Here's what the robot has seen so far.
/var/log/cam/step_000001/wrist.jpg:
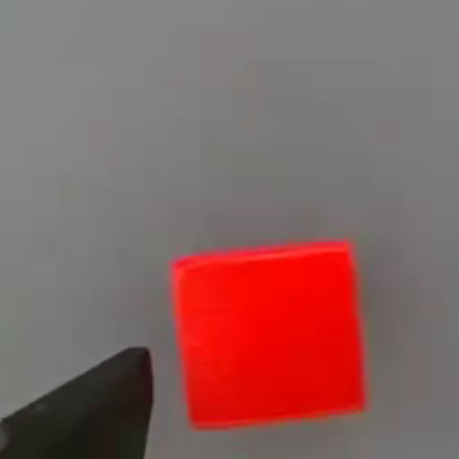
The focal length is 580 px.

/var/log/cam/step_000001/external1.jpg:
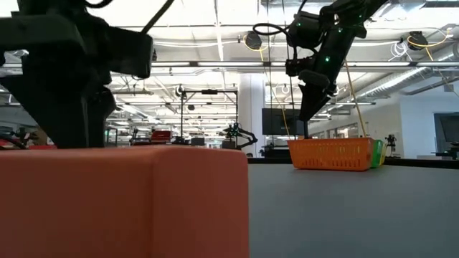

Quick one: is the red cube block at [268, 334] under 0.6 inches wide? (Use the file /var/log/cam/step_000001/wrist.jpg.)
no
